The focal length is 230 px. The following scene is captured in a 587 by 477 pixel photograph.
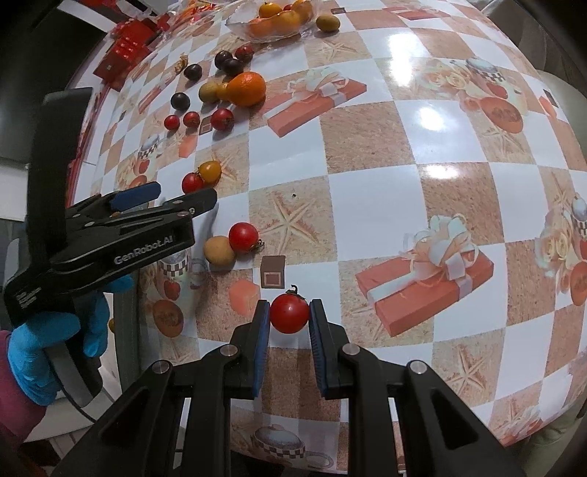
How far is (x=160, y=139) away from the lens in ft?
0.790

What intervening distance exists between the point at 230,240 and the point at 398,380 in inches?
5.54

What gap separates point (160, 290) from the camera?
214mm

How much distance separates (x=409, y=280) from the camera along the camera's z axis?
0.441 feet

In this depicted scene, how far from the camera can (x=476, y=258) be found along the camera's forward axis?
0.117 metres

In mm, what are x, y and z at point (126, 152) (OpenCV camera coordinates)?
(-271, -164, 278)

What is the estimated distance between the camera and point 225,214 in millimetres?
188

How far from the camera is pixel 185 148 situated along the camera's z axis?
218 millimetres

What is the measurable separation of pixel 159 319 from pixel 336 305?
191mm

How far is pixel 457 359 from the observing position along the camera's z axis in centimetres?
11.4

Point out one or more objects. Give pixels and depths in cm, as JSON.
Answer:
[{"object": "red tomato", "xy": [243, 237], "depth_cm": 16.0}, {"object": "tan fruit", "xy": [218, 250], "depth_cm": 16.5}]

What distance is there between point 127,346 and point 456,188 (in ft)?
1.186

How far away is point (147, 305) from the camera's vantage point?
223mm

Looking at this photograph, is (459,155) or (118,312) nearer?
(459,155)

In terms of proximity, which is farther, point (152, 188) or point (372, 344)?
point (152, 188)

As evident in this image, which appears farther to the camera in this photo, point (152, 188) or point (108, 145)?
point (108, 145)

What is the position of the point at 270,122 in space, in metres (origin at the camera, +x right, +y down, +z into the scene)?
(-0.016, -0.117, 0.181)
